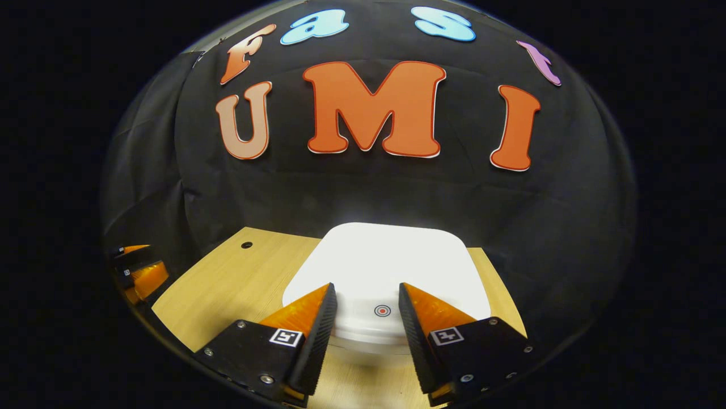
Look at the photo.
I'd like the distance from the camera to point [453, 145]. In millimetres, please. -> I'd estimate 396 millimetres.
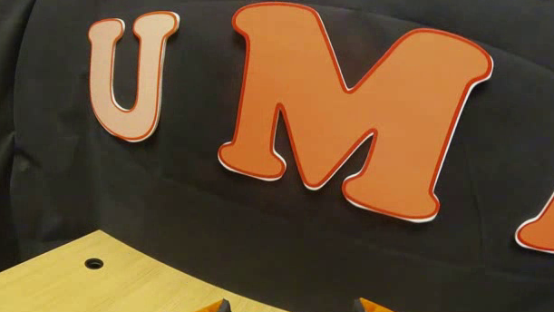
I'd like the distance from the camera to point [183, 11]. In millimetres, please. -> I'd estimate 430 millimetres.
